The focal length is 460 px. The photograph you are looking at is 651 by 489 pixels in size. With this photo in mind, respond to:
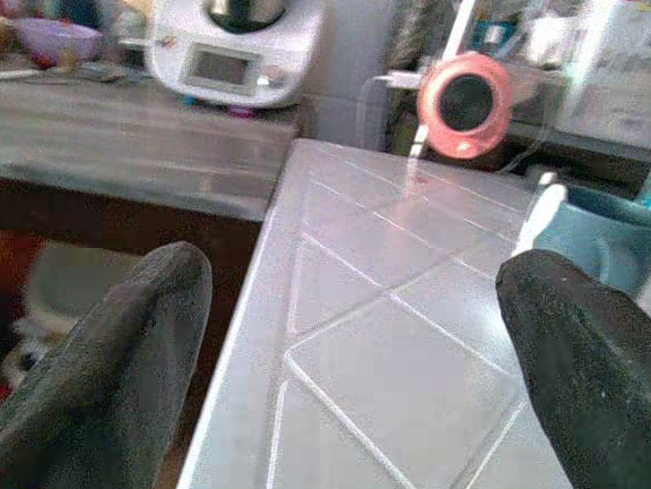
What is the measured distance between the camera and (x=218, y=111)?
2.470 ft

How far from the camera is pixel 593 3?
2.203 ft

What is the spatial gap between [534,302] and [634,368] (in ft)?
0.082

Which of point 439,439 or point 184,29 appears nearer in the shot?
point 439,439

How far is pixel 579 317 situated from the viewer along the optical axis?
0.073 metres

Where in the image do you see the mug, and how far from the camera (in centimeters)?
(602, 231), 22.8 centimeters

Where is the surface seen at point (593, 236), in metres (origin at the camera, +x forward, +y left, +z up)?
(0.232, -0.136, 0.004)

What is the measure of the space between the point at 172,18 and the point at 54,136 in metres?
0.386

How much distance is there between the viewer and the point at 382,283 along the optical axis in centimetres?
31.9

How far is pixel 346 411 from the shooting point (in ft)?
0.678

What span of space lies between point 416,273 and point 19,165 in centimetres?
36.7

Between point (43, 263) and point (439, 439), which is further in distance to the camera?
point (43, 263)

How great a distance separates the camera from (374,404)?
213 mm

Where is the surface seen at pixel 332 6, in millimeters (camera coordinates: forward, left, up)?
(880, -14, 462)

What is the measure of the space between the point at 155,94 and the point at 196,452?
0.740m

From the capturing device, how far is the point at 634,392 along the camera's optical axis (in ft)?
0.201

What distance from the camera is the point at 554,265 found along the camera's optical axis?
0.088 metres
